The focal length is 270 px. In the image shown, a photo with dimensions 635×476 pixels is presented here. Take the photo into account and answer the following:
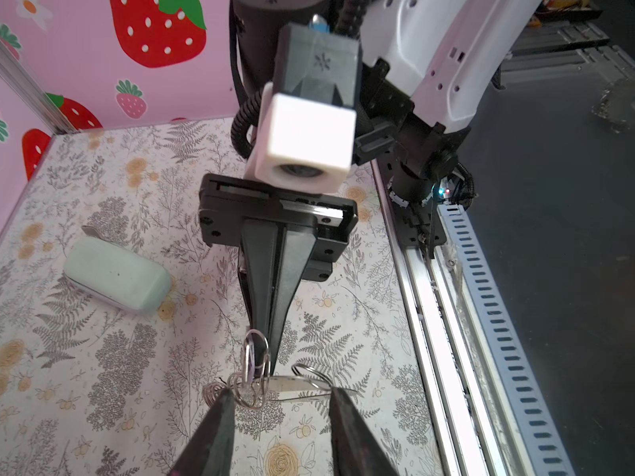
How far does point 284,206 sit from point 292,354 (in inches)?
10.09

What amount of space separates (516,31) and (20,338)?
0.726 m

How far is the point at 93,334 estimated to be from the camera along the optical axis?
35.7 centimetres

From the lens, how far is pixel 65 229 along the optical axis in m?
0.444

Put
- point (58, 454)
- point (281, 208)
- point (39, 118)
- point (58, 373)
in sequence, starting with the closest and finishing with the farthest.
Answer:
point (281, 208)
point (58, 454)
point (58, 373)
point (39, 118)

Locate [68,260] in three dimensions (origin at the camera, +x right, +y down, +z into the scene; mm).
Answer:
(-392, 33, 369)

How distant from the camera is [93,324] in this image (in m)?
0.364

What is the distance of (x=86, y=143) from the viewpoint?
0.555 metres

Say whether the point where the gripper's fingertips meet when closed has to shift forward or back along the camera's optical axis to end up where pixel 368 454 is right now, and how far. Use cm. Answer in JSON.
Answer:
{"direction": "back", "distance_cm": 2.6}

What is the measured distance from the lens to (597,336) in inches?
15.31

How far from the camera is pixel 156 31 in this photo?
497 mm

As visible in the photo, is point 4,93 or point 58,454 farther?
point 4,93

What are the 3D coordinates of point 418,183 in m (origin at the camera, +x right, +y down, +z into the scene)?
(0.149, -0.077, 0.434)

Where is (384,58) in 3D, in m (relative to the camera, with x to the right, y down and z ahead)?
(0.050, -0.129, 0.221)

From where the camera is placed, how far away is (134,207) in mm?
472

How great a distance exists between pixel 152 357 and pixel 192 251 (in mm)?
163

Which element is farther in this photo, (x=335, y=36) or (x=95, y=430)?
(x=95, y=430)

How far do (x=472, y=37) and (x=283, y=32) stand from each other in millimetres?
270

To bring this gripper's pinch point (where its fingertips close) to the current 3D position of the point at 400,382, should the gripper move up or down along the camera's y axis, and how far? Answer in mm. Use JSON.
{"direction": "down", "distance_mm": 119}

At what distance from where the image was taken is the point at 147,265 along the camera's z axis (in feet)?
1.203

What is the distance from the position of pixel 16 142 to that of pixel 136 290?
50.2 centimetres

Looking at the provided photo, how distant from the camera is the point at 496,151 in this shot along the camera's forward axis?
1.810 ft

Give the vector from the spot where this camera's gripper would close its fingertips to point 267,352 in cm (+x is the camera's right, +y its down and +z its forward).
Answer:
(-1.4, 0.2, 4.7)

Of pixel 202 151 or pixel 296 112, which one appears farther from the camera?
pixel 202 151

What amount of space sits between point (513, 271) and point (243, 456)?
1.450 feet

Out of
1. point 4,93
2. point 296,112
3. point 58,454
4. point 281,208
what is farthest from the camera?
point 4,93

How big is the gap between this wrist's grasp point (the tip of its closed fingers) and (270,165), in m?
0.080
